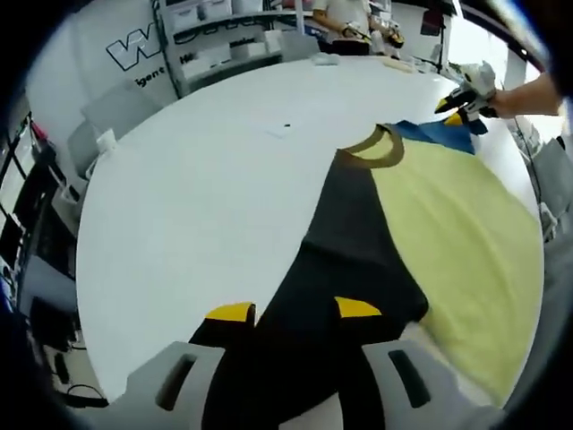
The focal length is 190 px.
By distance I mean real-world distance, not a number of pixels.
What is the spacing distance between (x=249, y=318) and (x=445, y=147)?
0.388 metres

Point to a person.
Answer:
(345, 18)

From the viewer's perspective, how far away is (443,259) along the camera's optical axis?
139mm

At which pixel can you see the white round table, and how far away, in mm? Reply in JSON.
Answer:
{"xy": [197, 188], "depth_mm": 228}

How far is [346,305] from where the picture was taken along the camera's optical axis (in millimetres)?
92

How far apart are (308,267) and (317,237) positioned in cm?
2.9

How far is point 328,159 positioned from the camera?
23.8 cm

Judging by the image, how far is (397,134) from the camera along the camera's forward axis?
261 millimetres

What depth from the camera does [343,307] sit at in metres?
0.090

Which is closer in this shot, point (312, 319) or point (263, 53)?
point (312, 319)

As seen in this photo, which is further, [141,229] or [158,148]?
[158,148]

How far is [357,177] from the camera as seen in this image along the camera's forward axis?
20.8 centimetres

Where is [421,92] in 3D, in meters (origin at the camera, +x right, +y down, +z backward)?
(0.472, -0.440, -0.455)

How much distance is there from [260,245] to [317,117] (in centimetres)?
25.5

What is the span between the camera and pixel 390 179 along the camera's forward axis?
20.4 cm

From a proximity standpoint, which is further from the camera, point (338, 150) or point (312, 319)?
point (338, 150)

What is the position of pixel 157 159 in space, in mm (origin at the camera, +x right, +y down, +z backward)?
(-259, -107, -293)

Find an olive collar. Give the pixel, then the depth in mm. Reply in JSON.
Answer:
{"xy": [377, 150], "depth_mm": 236}

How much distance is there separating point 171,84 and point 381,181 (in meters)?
2.430

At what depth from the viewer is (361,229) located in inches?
6.70
